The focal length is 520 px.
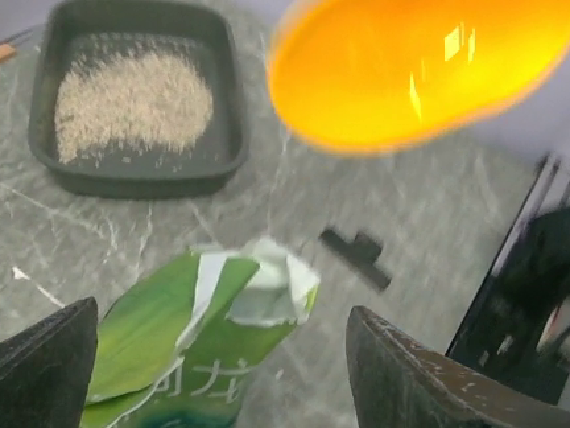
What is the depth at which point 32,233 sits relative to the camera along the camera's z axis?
0.560 metres

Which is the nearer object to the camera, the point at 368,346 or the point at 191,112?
the point at 368,346

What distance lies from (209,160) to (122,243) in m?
0.169

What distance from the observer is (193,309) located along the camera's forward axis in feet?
0.782

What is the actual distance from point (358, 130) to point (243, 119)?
51.2 centimetres

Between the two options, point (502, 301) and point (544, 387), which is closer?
point (544, 387)

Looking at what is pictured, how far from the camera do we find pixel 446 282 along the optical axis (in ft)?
2.122

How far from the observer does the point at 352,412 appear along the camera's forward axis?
1.693 ft

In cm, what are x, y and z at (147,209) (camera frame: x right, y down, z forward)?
(-16.7, -0.5, 61.6)

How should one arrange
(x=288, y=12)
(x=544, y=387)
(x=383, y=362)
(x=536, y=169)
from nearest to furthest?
(x=383, y=362)
(x=544, y=387)
(x=536, y=169)
(x=288, y=12)

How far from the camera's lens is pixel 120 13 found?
77.9 centimetres

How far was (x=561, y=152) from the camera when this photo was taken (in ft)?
2.713

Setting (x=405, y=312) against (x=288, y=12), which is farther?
(x=288, y=12)

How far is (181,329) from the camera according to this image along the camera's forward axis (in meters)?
0.228

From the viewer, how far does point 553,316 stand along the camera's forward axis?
64.1cm

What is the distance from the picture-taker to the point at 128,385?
205 millimetres

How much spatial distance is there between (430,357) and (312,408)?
43.8cm

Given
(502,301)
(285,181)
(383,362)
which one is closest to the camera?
(383,362)

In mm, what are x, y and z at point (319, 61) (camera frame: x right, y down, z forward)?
(11, -48, 168)

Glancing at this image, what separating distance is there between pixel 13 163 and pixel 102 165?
107 millimetres

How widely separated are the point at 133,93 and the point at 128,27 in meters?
0.133

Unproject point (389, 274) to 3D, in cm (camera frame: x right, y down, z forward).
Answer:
(12.6, 7.4, 63.6)

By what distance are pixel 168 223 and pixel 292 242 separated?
0.151 metres
